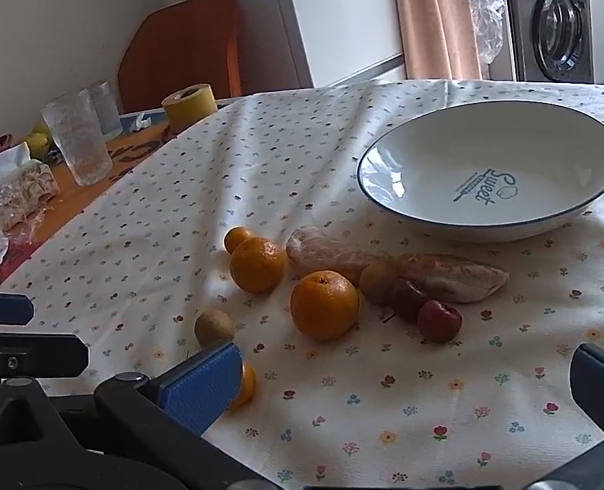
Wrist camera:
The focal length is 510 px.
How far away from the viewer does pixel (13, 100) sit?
Approximately 128.2 cm.
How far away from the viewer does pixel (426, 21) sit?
Approximately 130.6 cm.
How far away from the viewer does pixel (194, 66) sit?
Approximately 133.0 cm.
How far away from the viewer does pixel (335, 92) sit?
Approximately 71.4 cm.
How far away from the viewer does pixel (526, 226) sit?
Approximately 28.8 cm.
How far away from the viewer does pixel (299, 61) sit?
Approximately 121.3 cm.
